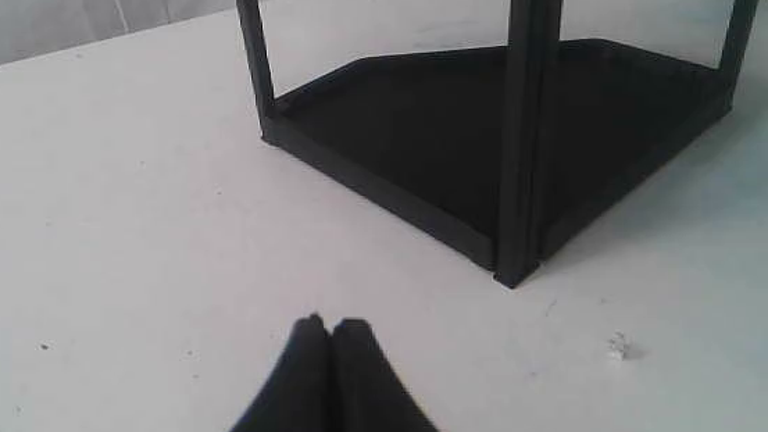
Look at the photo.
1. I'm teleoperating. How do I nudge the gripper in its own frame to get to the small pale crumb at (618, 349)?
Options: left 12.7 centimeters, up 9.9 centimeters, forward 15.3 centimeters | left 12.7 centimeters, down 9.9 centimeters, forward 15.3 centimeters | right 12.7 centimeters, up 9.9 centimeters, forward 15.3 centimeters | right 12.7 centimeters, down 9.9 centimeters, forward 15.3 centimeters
right 12.7 centimeters, down 9.9 centimeters, forward 15.3 centimeters
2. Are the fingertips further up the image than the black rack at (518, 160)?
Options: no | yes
no
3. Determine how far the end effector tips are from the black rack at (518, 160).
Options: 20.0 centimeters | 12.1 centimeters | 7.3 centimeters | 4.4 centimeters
20.0 centimeters
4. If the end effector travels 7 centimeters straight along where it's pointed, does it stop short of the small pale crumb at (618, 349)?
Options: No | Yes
Yes
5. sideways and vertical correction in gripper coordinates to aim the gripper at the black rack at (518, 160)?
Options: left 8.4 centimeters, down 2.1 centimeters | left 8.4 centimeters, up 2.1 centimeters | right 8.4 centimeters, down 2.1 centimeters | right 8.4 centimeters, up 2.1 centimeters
right 8.4 centimeters, down 2.1 centimeters
